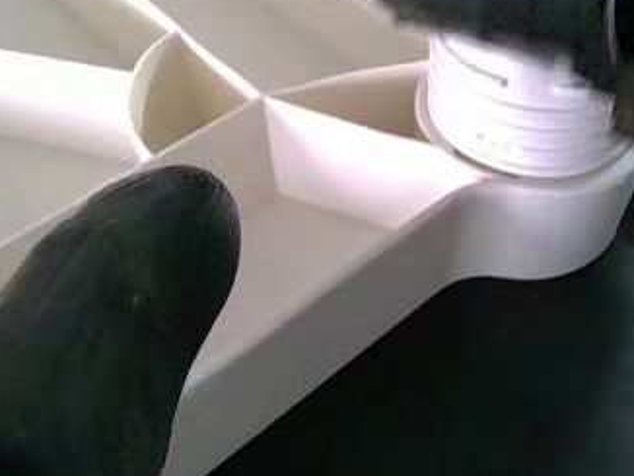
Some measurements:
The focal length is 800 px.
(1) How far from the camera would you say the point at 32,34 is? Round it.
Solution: About 27cm.
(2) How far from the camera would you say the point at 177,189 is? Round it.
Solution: About 9cm.
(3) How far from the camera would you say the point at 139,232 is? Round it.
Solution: About 8cm.
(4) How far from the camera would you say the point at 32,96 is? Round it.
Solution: About 22cm.
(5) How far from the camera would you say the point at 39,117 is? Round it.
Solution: About 23cm.
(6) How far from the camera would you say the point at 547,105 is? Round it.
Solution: About 17cm.
